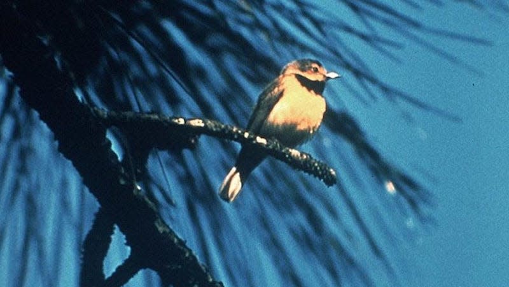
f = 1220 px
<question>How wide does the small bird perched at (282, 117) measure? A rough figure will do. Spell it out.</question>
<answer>Five centimetres.</answer>
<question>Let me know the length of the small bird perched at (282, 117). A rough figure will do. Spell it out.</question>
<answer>Twelve centimetres.</answer>
